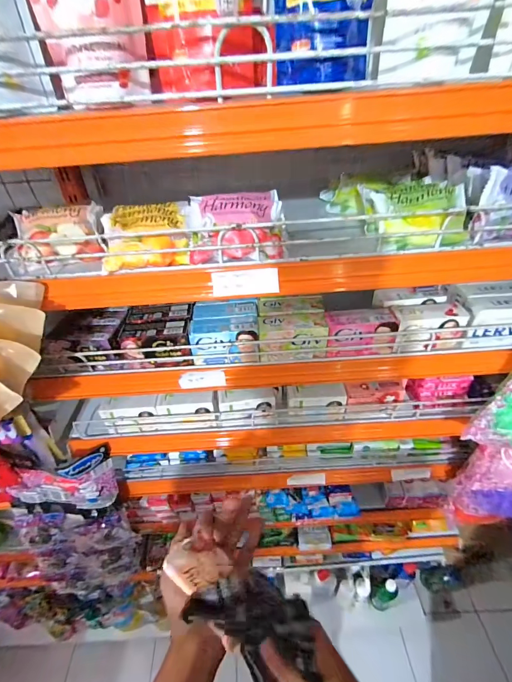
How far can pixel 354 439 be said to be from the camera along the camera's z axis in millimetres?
631

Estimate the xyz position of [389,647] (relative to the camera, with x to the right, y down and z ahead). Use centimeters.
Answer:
(44.4, 102.5, 108.5)

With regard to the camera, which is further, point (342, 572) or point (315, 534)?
point (342, 572)

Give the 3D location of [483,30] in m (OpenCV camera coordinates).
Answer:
(0.177, -0.243, 0.266)

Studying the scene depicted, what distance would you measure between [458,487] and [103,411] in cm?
65.2

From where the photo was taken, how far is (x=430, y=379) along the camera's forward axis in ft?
1.719

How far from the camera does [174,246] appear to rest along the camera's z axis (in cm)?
35.8

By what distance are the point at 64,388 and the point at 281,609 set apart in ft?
1.285

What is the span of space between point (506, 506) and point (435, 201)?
1.800ft

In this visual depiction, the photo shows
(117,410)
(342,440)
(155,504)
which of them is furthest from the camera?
(155,504)

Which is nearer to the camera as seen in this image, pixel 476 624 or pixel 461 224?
pixel 461 224

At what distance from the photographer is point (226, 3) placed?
24.3 centimetres

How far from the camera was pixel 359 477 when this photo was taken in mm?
651

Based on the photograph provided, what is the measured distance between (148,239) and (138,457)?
0.474 meters

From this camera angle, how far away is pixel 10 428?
0.436 meters

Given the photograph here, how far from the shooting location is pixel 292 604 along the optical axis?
0.270m

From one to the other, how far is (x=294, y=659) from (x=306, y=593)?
1011mm

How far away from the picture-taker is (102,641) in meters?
1.067

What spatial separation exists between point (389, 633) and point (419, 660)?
0.100 metres

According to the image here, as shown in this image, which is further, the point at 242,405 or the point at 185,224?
the point at 242,405

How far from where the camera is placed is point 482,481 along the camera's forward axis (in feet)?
1.774

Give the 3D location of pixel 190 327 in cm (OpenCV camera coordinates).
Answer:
(-9.0, -1.9, 43.5)

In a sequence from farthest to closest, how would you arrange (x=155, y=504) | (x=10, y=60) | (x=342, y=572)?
1. (x=342, y=572)
2. (x=155, y=504)
3. (x=10, y=60)
